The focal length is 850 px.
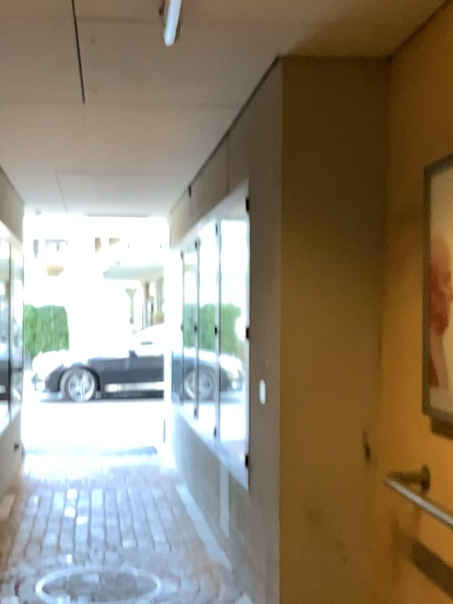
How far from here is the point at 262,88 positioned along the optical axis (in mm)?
4018

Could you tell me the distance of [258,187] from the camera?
13.8 ft

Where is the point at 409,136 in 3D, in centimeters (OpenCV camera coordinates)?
(75, -68, 355)

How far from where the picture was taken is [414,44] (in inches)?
138

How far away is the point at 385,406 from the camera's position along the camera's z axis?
367 centimetres

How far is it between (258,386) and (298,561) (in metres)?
0.88

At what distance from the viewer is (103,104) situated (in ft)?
14.4

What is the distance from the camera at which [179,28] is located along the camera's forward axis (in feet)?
10.8

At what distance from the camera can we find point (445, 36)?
3.14m

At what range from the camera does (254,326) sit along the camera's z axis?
4.28m

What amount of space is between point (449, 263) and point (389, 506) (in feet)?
3.67

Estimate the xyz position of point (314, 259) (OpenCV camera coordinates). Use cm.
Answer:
(38, -19, 376)

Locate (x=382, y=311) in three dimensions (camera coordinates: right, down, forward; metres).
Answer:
(0.67, 0.04, 3.75)

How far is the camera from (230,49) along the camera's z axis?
139 inches
